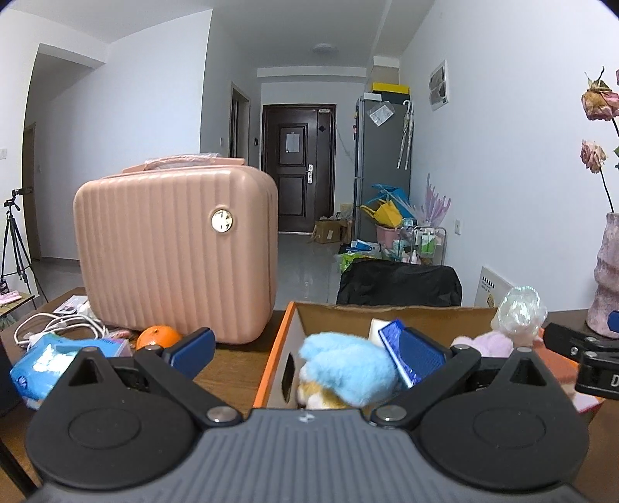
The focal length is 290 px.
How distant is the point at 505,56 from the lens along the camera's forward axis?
0.862m

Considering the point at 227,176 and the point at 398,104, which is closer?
the point at 227,176

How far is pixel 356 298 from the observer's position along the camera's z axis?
3.696 ft

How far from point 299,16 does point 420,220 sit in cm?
241.0

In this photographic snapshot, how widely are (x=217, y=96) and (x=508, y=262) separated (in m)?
2.878

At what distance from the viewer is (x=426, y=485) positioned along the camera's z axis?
0.118ft

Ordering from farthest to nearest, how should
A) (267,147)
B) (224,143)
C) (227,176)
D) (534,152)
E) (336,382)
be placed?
(267,147) > (224,143) > (534,152) > (227,176) > (336,382)

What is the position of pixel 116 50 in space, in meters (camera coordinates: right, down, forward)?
(-2.114, -2.302, 2.014)

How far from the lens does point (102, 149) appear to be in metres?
2.346

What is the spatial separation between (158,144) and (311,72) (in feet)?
8.732

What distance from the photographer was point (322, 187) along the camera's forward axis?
455.0 centimetres

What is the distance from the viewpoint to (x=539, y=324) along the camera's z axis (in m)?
0.222

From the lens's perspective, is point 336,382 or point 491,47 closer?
point 336,382

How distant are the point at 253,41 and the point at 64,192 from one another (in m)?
2.954

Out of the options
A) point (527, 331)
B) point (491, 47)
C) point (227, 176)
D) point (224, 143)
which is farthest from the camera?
point (224, 143)

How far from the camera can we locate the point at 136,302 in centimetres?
35.4

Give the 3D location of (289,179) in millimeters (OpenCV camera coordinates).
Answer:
(-302, -1277, 4534)

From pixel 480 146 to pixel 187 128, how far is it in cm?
233.7

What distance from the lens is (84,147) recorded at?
92.11 inches

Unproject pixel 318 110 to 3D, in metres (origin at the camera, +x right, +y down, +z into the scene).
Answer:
(0.168, -2.355, 4.188)

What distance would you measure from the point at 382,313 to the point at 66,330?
513mm

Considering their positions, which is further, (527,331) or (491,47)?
(491,47)

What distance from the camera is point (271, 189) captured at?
39.0 cm
